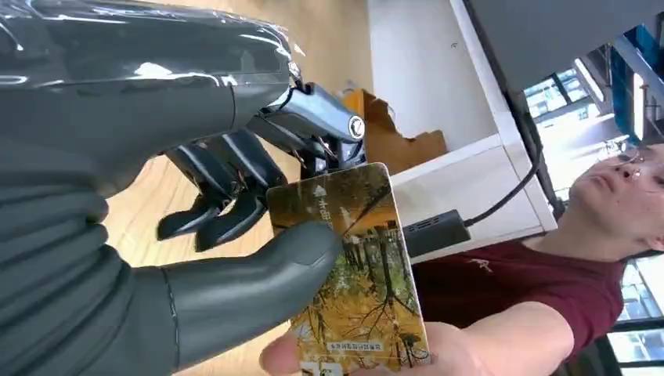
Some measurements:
1. depth from camera for point <480, 235>
[inches]
20.4 inches
